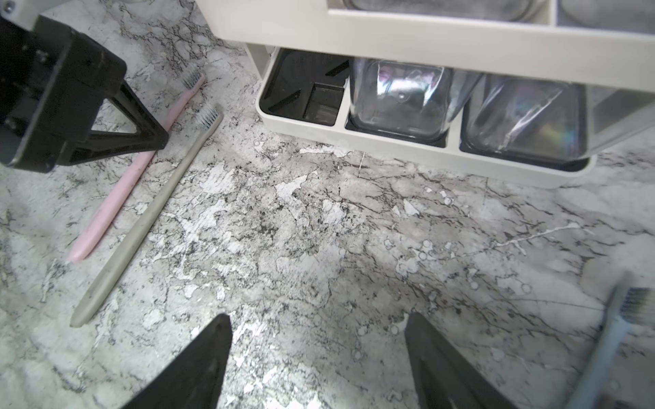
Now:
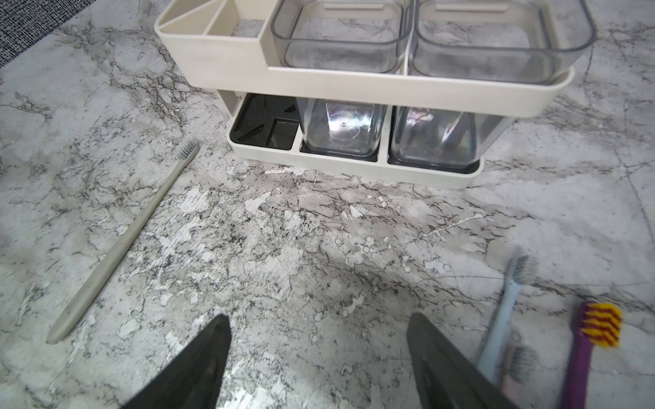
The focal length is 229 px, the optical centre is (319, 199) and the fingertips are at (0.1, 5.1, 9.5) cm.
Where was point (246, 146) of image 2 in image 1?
[278, 118]
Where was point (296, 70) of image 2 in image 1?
[370, 14]
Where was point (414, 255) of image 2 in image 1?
[483, 269]
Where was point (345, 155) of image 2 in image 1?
[402, 136]
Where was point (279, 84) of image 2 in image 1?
[339, 36]
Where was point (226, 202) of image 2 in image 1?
[255, 184]
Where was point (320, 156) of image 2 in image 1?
[370, 135]
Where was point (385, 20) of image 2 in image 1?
out of view
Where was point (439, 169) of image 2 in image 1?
[529, 162]
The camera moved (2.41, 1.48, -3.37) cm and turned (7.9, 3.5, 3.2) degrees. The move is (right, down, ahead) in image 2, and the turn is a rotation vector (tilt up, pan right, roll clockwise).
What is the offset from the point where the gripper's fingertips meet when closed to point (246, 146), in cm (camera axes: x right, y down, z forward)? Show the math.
Same point in image 1: (278, 118)
Lens distortion: small
With the camera's turn undone = (278, 118) rotated by (-7.9, -3.5, -3.2) degrees = (262, 154)
Disparity in x = 262 - 246 = 16 px
Pixels from centre = 262 - 319 = -57 px
Depth = (focal length * move right - pixels from centre * move ahead) / disparity = (229 * 2.41 - (-57) * (-3.37)) / 16 = (551.89 - 192.09) / 16 = 359.8 / 16 = 22.5 cm
Right of the camera ≈ -7.1 cm
Down from the camera ≈ -4.8 cm
From the fingertips = (right, down, depth) - fingertips = (-7.1, -4.8, 22.5) - (0.1, 5.1, 9.5) = (-7.2, -9.9, 13.0) cm
If I closed now, would that point be between the fingertips? no
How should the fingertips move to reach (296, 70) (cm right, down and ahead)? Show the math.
Same point in image 1: (370, 14)
Lens distortion: small
With the camera's turn undone = (370, 14) rotated by (-7.9, -3.5, -3.2) degrees = (343, 61)
Disparity in x = 343 - 296 = 47 px
Pixels from centre = 343 - 319 = 24 px
Depth = (focal length * move right - pixels from centre * move ahead) / disparity = (229 * 2.41 - 24 * (-3.37)) / 47 = (551.89 - (-80.88)) / 47 = 632.77 / 47 = 13.5 cm
Right of the camera ≈ -1.3 cm
Down from the camera ≈ -7.1 cm
From the fingertips = (right, down, depth) - fingertips = (-1.3, -7.1, 13.5) - (0.1, 5.1, 9.5) = (-1.4, -12.2, 4.0) cm
If I closed now, would that point be between the fingertips? no
